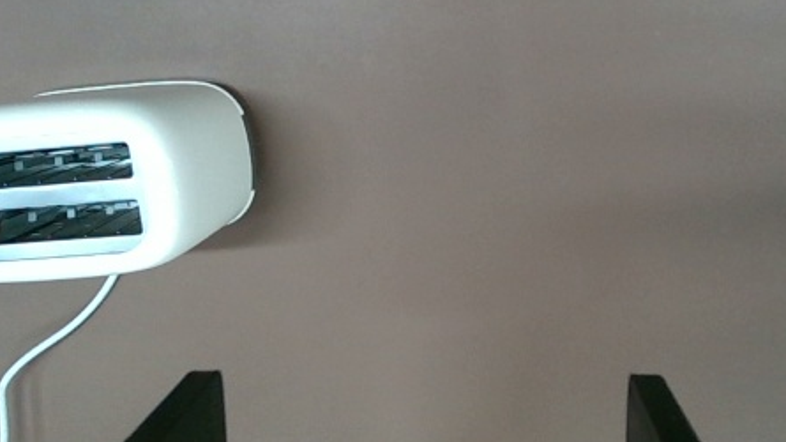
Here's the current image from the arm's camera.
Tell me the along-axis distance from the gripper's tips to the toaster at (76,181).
13.0in.
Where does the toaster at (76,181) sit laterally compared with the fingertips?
Around 10.8in to the left.
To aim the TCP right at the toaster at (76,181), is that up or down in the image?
Move up in the image.
